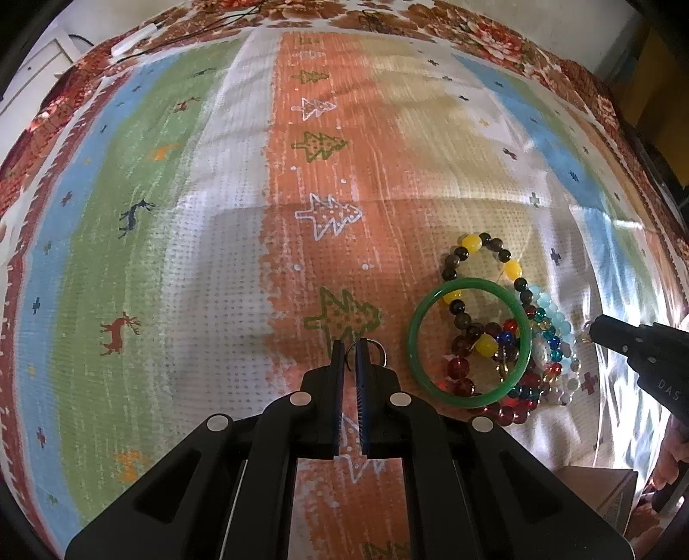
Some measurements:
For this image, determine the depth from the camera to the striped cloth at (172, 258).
~13.6cm
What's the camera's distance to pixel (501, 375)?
~12.5cm
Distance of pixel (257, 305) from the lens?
~13.5cm
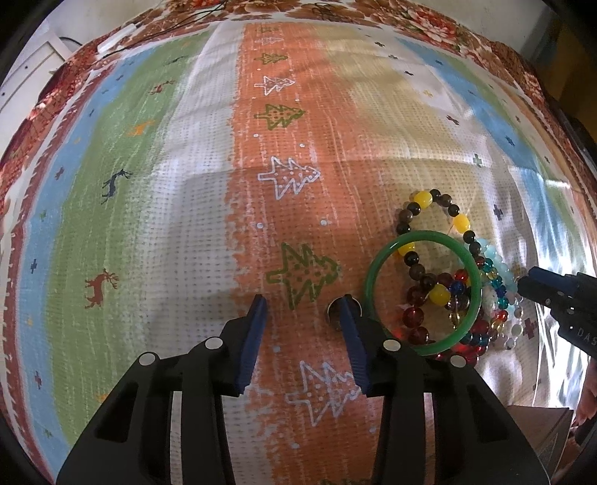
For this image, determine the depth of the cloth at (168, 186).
~14.0cm
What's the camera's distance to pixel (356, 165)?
~15.9cm
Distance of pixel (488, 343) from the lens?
~10.6cm
